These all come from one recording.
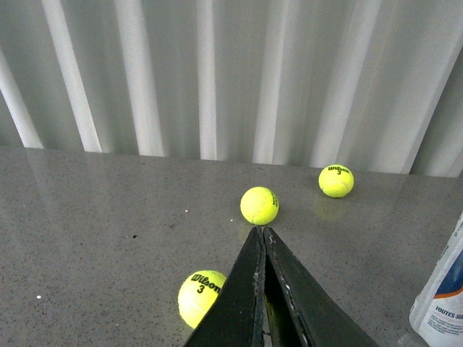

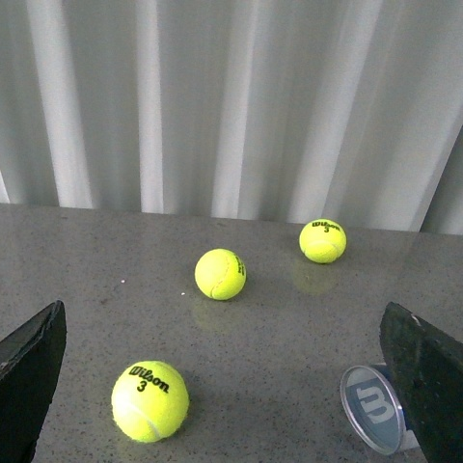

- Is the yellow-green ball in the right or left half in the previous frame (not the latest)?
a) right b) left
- a) right
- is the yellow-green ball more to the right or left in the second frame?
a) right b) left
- b) left
